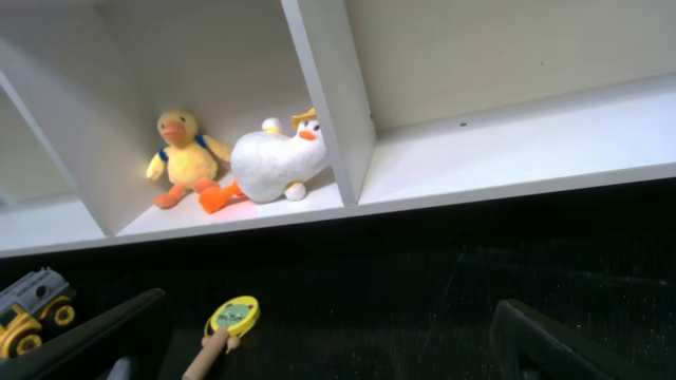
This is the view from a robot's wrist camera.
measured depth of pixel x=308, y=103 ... 0.463 m
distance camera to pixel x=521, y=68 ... 0.417 m
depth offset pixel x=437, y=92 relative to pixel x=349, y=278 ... 0.078 m
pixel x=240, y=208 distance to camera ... 0.387 m
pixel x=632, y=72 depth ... 0.399 m
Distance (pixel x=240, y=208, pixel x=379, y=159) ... 0.168 m
